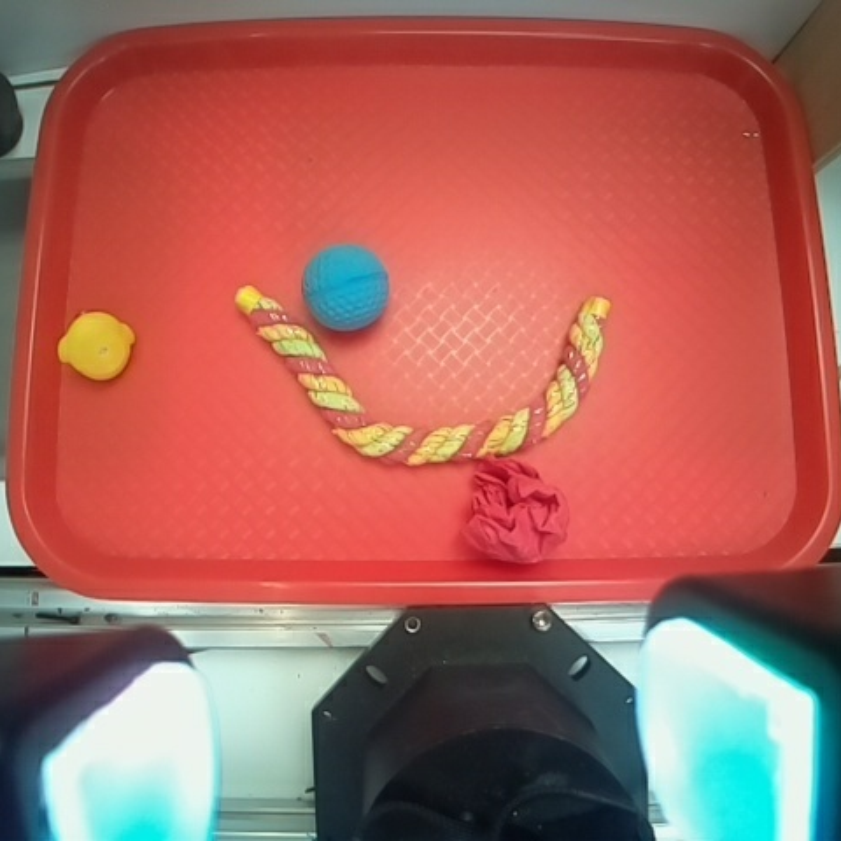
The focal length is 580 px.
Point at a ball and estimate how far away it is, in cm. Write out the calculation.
Location: (347, 288)
Edge pixels: (346, 244), (346, 332)
Size in pixels = 332 - 244 = 88 px
Real size: about 3.8 cm
Depth = focal length * real size / size in pixels = 580 * 3.8 / 88 = 25.0 cm
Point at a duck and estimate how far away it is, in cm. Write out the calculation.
Location: (97, 344)
Edge pixels: (69, 329), (129, 363)
Size in pixels = sqrt((129 - 69)^2 + (363 - 329)^2) = 69 px
Real size: about 3.1 cm
Depth = focal length * real size / size in pixels = 580 * 3.1 / 69 = 26.1 cm
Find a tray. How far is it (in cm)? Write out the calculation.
Location: (424, 104)
Edge pixels: (20, 312), (829, 312)
Size in pixels = 829 - 20 = 809 px
Real size: about 40.8 cm
Depth = focal length * real size / size in pixels = 580 * 40.8 / 809 = 29.3 cm
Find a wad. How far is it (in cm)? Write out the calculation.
Location: (514, 512)
Edge pixels: (470, 503), (568, 521)
Size in pixels = sqrt((568 - 470)^2 + (521 - 503)^2) = 100 px
Real size: about 4.3 cm
Depth = focal length * real size / size in pixels = 580 * 4.3 / 100 = 24.9 cm
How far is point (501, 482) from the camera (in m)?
0.27
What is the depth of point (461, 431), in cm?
27.0
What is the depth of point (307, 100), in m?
0.30
